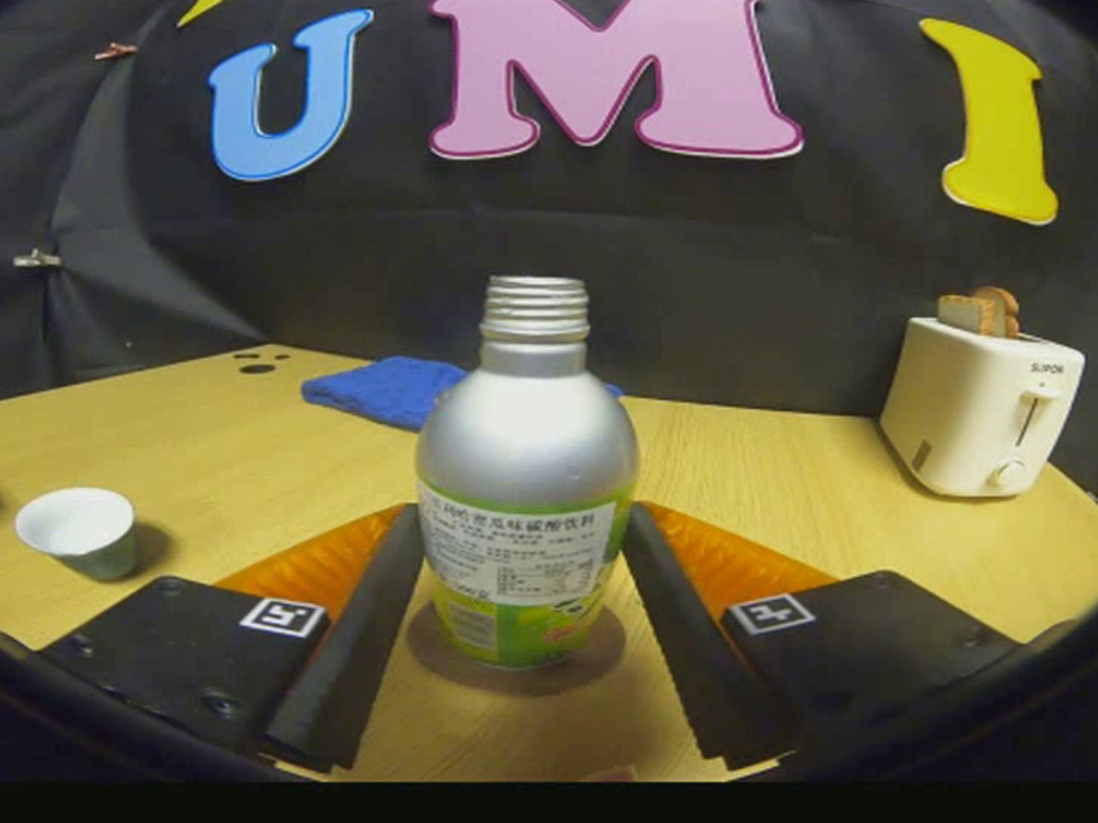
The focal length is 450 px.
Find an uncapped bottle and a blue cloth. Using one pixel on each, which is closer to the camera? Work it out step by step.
Uncapped bottle: at (528, 491), depth ≈ 10.5 cm
Blue cloth: at (380, 387), depth ≈ 44.0 cm
Compare the depths: 10.5 < 44.0
Answer: uncapped bottle
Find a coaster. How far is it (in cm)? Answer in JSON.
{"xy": [594, 658], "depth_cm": 14.8}
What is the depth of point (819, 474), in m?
0.30
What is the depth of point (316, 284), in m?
0.59
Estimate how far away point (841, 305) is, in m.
0.36
